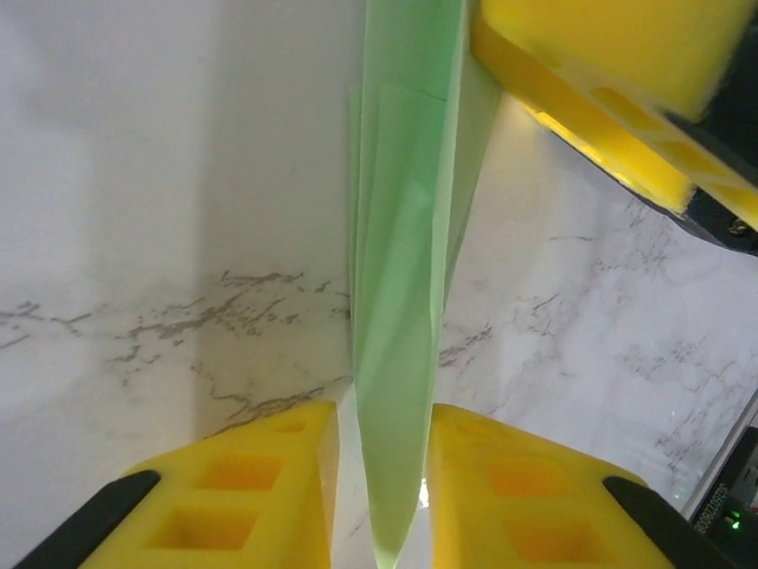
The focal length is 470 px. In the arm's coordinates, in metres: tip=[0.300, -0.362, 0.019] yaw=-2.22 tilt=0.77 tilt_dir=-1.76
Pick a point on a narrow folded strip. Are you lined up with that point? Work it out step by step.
Narrow folded strip: at (403, 237)
Going straight down, the gripper lands at: (370, 420)
Offset right in the picture ≈ 0.009 m
Offset up in the picture ≈ 0.038 m
Picture right, in the arm's axes = (cos(yaw), sin(yaw)) = (cos(-2.22), sin(-2.22)) = (-0.605, -0.797)
Picture up, in the arm's axes = (-sin(yaw), cos(yaw)) = (0.797, -0.605)
Move = offset right × picture right + offset up × picture up = 0.009 × (-0.605, -0.797) + 0.038 × (0.797, -0.605) = (0.025, -0.030) m
New position = tip + move = (0.300, -0.362) + (0.025, -0.030) = (0.325, -0.392) m
Distance to move = √(0.025² + (-0.030)²) = 0.039 m
Lined up (within 0.02 m)? 0.039 ≥ 0.02, so no
